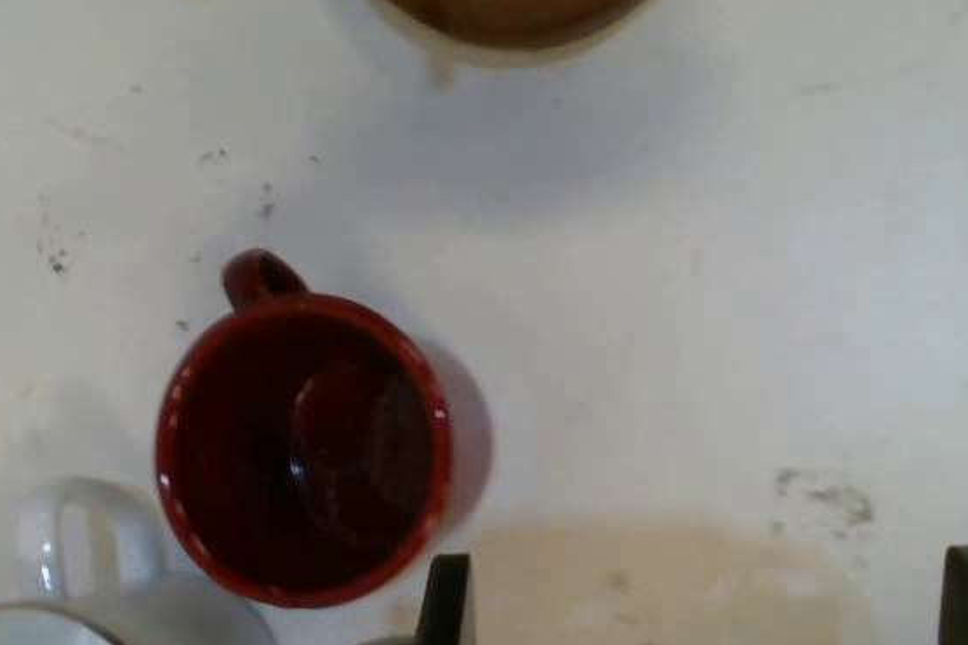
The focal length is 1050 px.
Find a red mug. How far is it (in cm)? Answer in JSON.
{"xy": [303, 454], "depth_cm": 42.5}
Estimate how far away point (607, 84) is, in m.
0.403
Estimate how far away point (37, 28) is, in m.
0.453
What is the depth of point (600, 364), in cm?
40.2
